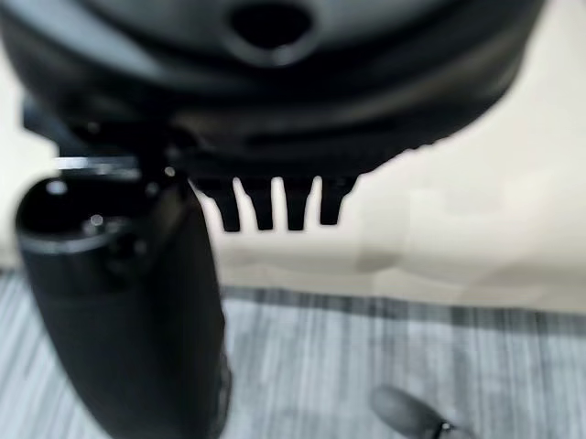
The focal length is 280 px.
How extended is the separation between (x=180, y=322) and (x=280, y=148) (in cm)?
7.1

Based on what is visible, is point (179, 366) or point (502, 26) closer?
point (502, 26)

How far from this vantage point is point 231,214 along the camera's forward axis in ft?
0.41

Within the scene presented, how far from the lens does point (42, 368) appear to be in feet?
2.42

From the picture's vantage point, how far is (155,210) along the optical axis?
3.02 inches

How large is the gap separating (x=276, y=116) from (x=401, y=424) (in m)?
0.66

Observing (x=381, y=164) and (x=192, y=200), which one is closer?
(x=381, y=164)

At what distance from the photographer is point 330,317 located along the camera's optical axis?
24.89 inches

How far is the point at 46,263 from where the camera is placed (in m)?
0.07

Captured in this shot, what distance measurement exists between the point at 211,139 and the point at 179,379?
89mm

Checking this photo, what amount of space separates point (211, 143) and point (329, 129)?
2.6cm

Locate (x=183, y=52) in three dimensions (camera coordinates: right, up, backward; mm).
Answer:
(-17, 28, -44)

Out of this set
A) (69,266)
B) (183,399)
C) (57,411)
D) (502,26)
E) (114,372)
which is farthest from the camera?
(57,411)

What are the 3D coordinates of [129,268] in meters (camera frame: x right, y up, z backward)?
(-0.043, -0.011, -0.073)

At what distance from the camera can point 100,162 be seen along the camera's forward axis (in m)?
0.07

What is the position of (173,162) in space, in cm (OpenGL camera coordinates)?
(-3.2, 1.8, -7.4)

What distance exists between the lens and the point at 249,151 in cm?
6.5

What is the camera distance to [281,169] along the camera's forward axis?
0.07m

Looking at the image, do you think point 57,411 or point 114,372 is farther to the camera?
point 57,411

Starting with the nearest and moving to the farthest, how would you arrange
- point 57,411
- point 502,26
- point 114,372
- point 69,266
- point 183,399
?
point 502,26 < point 69,266 < point 114,372 < point 183,399 < point 57,411

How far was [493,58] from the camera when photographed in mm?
50

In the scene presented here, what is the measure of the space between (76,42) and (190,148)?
0.090ft
